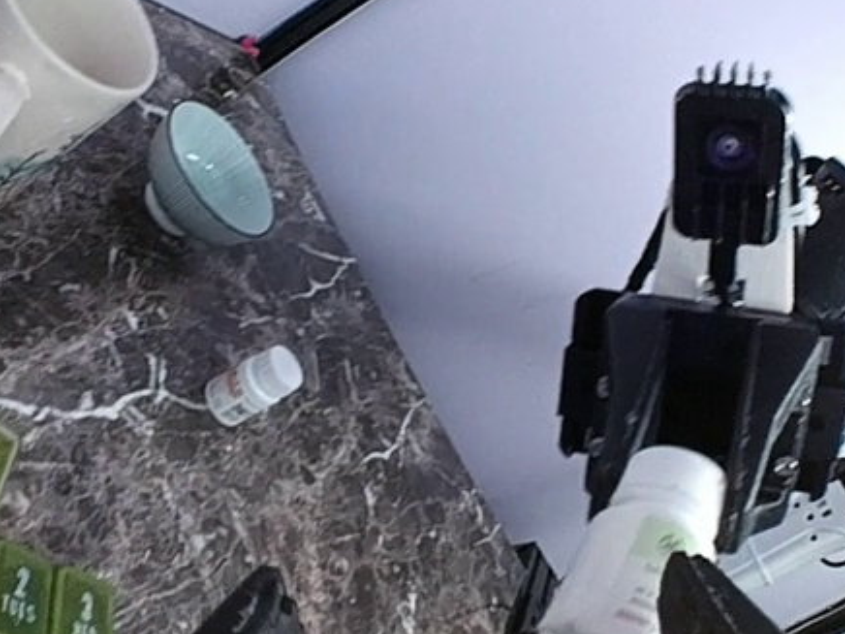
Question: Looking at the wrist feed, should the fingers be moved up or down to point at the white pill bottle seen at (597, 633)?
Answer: down

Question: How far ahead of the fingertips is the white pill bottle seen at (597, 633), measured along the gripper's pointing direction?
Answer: 6 millimetres

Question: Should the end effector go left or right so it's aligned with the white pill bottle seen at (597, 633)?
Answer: right

